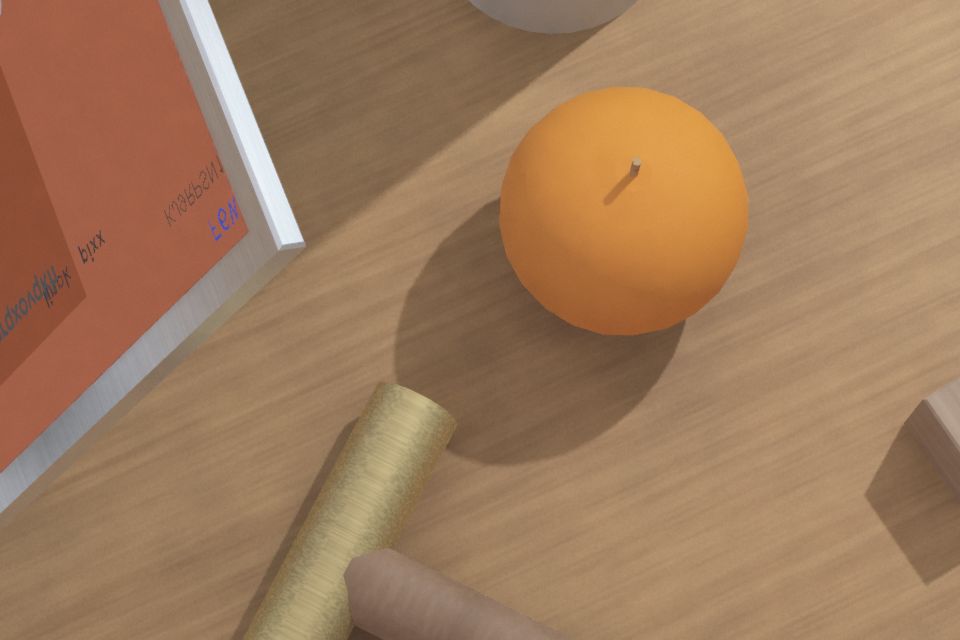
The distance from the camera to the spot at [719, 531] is 77 cm.
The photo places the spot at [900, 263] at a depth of 80 cm.
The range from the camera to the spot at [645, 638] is 76 cm.
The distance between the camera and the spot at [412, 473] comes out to 75 cm.
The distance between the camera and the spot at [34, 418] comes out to 69 cm.
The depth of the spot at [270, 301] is 79 cm.
